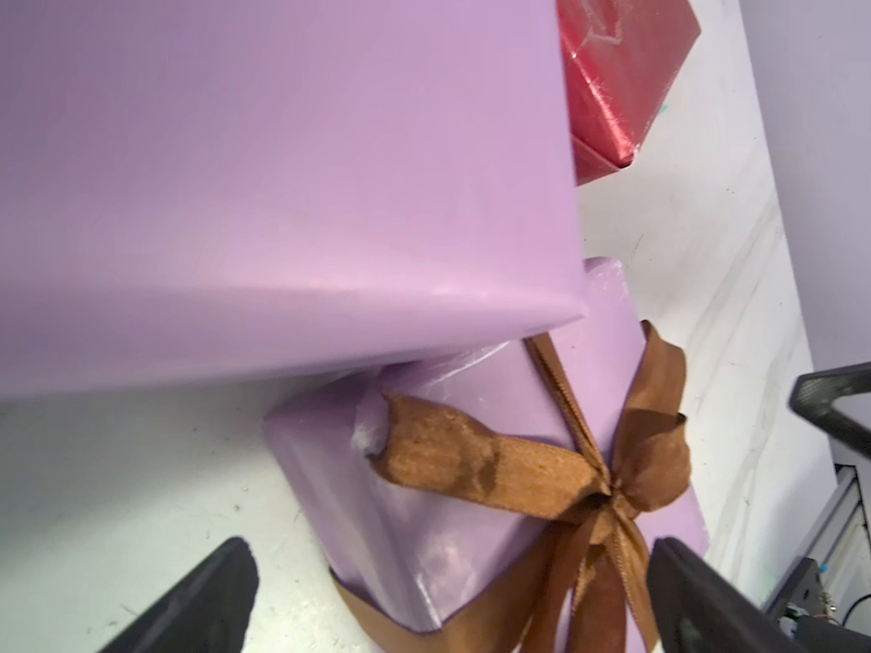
Does the gripper move away from the large lilac box at (x=416, y=549) when it travels right? True or false? -> true
Is 2 inches forward too short, in the sense that the gripper's fingertips would stop short of the brown ribbon at (x=445, y=455)? True or false? -> false
what move in the camera's directions, left/right, up/down and forward/back, gets the large lilac box at (x=416, y=549) to where the brown ribbon at (x=445, y=455) is? [inches] -> 0.3 inches right, 0.9 inches up and 0.1 inches forward
